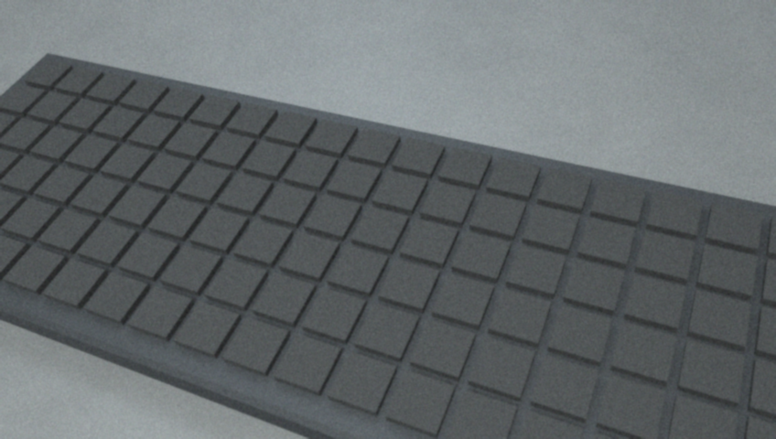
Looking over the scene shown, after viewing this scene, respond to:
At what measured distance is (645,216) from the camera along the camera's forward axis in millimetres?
247

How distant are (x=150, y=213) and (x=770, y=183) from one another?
236mm

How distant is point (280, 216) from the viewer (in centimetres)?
26.1

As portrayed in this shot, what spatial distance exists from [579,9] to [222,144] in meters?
0.189

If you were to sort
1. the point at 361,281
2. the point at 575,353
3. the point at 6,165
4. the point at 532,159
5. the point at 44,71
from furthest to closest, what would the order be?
the point at 44,71 → the point at 6,165 → the point at 532,159 → the point at 361,281 → the point at 575,353

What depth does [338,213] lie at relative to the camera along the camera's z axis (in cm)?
25.9

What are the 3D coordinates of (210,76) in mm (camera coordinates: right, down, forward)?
(-88, -71, 349)

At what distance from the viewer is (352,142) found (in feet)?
0.942

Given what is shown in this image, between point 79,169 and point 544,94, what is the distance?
0.202m

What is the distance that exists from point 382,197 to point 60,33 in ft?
0.779

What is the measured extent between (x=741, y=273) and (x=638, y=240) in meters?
0.033

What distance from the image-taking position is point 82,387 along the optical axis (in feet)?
0.799

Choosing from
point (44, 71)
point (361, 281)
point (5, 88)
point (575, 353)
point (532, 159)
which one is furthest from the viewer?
point (5, 88)

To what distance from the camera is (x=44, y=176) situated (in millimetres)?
291

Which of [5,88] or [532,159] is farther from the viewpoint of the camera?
[5,88]

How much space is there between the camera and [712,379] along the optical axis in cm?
20.3

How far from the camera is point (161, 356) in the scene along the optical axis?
0.760 ft

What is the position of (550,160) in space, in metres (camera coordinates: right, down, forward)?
(0.062, -0.022, 0.269)

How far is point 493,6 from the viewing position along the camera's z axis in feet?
1.182

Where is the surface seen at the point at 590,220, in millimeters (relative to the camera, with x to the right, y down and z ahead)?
(70, 0, 244)

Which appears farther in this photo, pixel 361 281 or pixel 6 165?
pixel 6 165

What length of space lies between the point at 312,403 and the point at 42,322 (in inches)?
4.12
